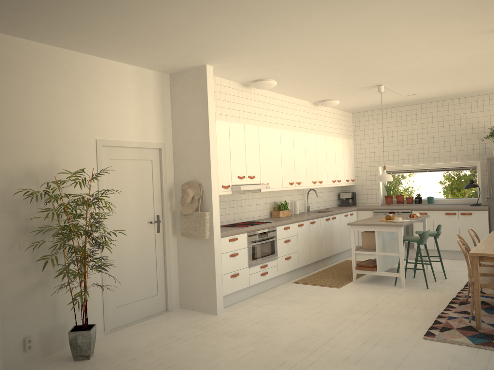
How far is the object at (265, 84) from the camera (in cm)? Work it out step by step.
Endpoints: (251, 84), (276, 84)
True span ≈ 35.5 cm
Span in the image = 276 - 251 = 25 px
Focal length ≈ 430 px
Distance from the camera = focal length * true span / span in the image = 430 * 35.5 / 25 = 610.6 cm
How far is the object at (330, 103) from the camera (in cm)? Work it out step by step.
Endpoints: (319, 103), (339, 103)
True span ≈ 36.0 cm
Span in the image = 339 - 319 = 20 px
Distance from the camera = focal length * true span / span in the image = 430 * 36.0 / 20 = 774.0 cm
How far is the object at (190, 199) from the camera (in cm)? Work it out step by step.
Endpoints: (191, 181), (188, 214)
True span ≈ 39.1 cm
Span in the image = sqrt((191 - 188)^2 + (214 - 181)^2) = 33 px
Distance from the camera = focal length * true span / span in the image = 430 * 39.1 / 33 = 509.5 cm
